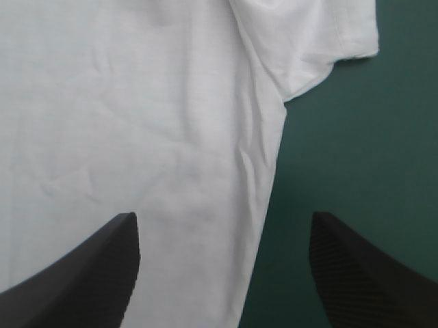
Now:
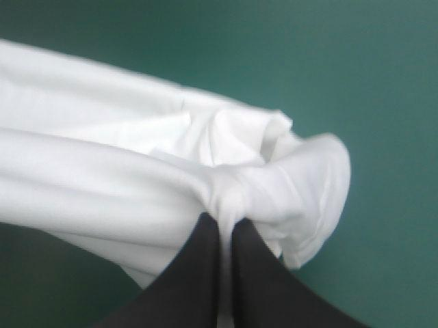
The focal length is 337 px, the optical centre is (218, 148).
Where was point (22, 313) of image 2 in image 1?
out of view
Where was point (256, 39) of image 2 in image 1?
out of view
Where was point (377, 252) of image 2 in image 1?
out of view
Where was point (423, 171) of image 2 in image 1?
out of view
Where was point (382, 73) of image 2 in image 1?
out of view
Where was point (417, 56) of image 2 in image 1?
out of view
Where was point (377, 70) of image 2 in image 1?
out of view
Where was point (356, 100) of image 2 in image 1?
out of view
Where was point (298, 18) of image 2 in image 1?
out of view
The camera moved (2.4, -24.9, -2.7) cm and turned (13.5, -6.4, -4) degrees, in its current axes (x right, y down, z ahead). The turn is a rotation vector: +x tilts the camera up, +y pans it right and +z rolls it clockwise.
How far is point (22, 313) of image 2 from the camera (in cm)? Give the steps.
Match in image 1: out of view, so can't triangulate
Depth ≈ 28.7 cm
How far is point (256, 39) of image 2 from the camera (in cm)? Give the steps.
Match in image 1: out of view, so can't triangulate
Depth ≈ 32.2 cm
